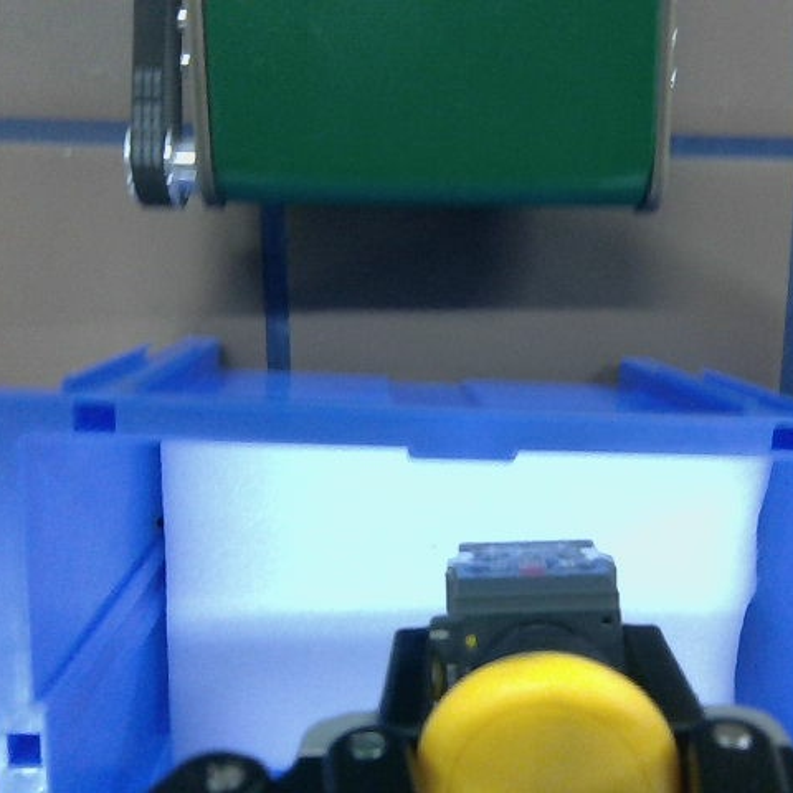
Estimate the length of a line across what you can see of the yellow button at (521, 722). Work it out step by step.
Physical size ≈ 3.8 cm
Endpoints: (425, 722), (666, 722)
Size in the image = 666 − 425 = 241 px
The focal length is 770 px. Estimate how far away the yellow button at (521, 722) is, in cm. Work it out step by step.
Distance = focal length × physical size / size in the image = 770 × 3.8 / 241 = 12.1 cm
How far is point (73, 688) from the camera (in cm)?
23.3
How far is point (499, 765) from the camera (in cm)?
10.8
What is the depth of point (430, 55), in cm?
25.2
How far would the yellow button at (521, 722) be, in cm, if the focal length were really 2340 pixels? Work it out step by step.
Distance = focal length × physical size / size in the image = 2340 × 3.8 / 241 = 36.9 cm
